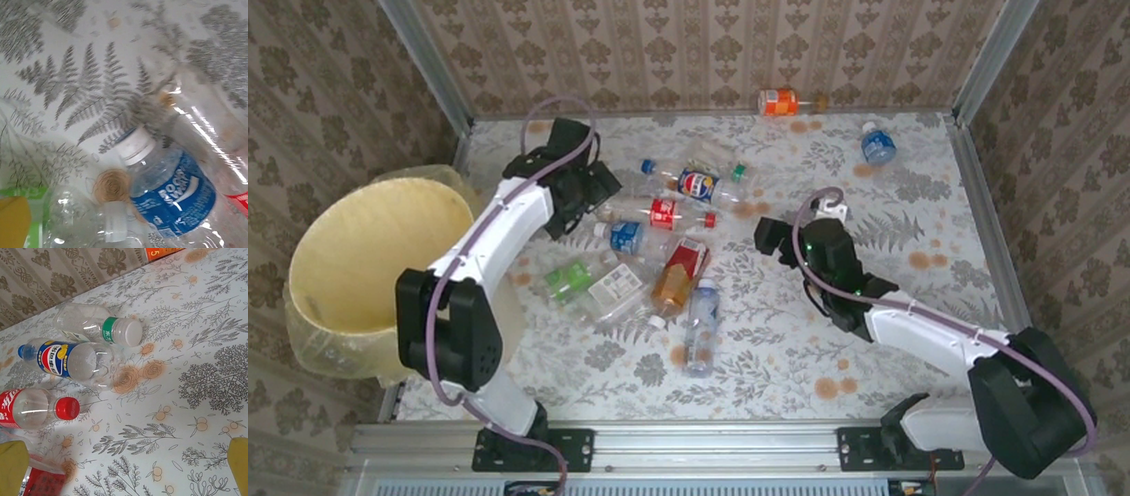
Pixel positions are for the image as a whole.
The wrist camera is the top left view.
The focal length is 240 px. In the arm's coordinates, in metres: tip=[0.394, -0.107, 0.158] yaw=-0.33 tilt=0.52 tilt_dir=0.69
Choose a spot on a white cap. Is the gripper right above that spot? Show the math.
White cap: at (137, 146)
Where the gripper would land: (105, 152)
Offset right in the image: about 0.020 m
Offset up in the image: about 0.010 m
Image right, in the arm's axes = (cos(yaw), sin(yaw)) = (cos(-0.33), sin(-0.33)) = (0.946, -0.324)
Image up, in the arm's axes = (-sin(yaw), cos(yaw)) = (0.324, 0.946)
Move = offset right * image right + offset up * image up = 0.020 * (0.946, -0.324) + 0.010 * (0.324, 0.946) = (0.022, 0.003) m
Goal = tip + move = (0.394, -0.107) + (0.022, 0.003) = (0.416, -0.104) m
Distance to move = sqrt(0.022^2 + 0.003^2) = 0.022 m
Lined up (within 0.02 m)? 0.022 >= 0.02, so no
